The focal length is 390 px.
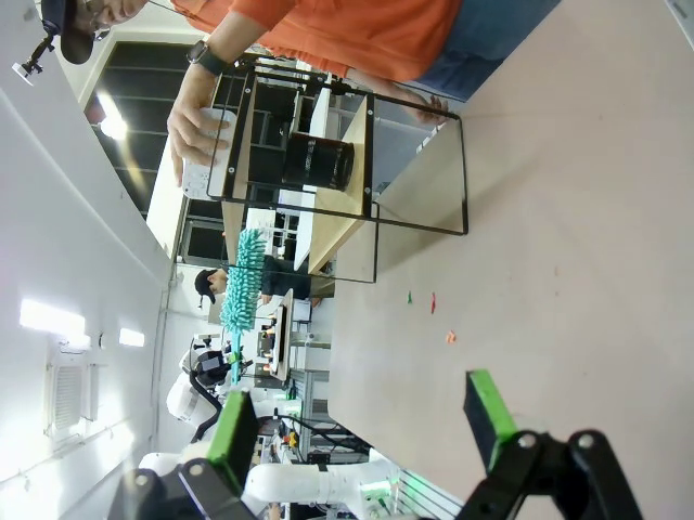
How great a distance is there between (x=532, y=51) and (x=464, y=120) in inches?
7.20

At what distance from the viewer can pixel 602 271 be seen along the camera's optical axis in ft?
0.98

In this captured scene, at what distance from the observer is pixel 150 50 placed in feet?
17.03

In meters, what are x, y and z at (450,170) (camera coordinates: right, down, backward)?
(0.169, -0.160, -0.613)

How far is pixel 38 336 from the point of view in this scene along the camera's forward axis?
2091 mm

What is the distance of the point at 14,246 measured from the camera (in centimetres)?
177.1

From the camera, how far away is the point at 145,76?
16.926ft

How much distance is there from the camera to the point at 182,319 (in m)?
5.26

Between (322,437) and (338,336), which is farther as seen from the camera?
(322,437)

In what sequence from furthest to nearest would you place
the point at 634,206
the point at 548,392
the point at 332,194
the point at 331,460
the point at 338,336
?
the point at 331,460 → the point at 338,336 → the point at 332,194 → the point at 548,392 → the point at 634,206

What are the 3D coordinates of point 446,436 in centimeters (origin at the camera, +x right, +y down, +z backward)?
(14.3, 24.5, -51.9)

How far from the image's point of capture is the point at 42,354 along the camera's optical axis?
2.14 metres

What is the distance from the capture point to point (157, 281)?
197.61 inches

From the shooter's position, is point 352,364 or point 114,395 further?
point 114,395

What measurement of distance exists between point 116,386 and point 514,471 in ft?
14.88

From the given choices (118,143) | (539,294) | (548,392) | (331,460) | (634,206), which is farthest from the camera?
(118,143)

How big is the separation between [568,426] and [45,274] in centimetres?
300.9

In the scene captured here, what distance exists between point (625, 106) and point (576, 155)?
0.08 metres

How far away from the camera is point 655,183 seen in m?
0.24

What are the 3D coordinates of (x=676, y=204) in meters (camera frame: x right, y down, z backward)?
(0.255, -0.050, -0.223)

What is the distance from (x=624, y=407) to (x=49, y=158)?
2.93 metres

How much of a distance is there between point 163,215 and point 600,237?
18.672ft

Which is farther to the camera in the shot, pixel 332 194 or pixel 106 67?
pixel 106 67
